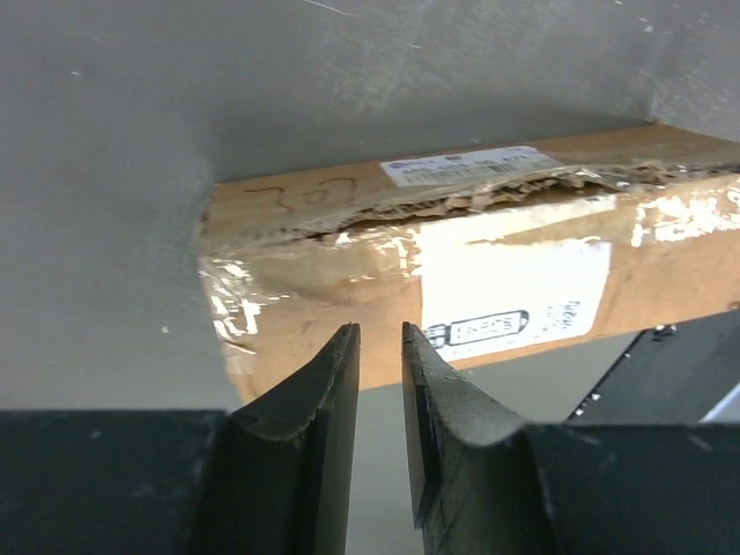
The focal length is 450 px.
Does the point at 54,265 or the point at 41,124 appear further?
the point at 54,265

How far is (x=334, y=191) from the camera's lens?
0.579ft

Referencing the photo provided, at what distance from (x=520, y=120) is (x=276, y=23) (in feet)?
0.397

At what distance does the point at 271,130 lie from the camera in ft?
0.656

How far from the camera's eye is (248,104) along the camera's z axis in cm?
19.3

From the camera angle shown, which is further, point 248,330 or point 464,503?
point 248,330

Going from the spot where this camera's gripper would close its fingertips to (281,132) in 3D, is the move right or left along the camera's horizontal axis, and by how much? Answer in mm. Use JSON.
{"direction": "left", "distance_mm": 43}

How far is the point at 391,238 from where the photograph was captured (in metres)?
0.142

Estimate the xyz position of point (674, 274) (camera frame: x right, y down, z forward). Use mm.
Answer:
(122, -1, 183)

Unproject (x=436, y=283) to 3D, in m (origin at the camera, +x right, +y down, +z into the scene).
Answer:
(0.020, 0.002, 0.153)

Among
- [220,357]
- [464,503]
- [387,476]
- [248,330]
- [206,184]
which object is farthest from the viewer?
[387,476]

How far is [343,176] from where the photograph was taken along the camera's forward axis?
0.197m

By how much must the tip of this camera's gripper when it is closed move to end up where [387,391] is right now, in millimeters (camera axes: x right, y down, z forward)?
(7, 53, 139)

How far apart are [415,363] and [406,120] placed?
0.139 meters

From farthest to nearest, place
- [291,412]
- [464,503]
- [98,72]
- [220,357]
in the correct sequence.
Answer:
[220,357] > [98,72] > [291,412] > [464,503]

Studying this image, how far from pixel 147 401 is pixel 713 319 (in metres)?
0.374

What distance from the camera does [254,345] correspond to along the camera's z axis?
0.146 m

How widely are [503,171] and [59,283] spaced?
0.209 meters

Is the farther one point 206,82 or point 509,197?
point 206,82

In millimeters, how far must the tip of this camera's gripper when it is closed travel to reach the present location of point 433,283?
25

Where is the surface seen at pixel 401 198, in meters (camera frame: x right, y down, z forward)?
(0.009, -0.028, 0.160)

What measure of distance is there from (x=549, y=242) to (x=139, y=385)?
225mm

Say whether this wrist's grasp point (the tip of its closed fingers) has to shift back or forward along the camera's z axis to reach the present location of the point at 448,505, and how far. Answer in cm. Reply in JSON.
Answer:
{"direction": "back", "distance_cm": 9.3}

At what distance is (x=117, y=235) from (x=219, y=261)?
0.355 feet

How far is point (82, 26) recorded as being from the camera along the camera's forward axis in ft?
0.554

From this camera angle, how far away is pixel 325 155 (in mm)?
210

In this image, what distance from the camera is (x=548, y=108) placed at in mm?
221
